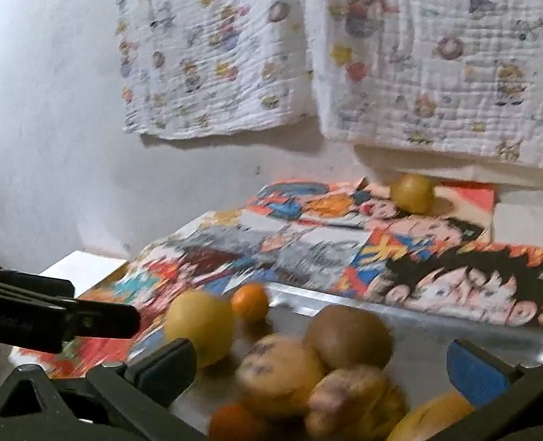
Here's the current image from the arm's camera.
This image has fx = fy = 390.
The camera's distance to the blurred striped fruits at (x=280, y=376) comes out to 20.5cm.
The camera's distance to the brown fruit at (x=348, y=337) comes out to 22.9cm.
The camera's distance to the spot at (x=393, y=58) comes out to 47.6cm.
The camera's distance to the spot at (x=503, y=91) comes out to 41.5cm.
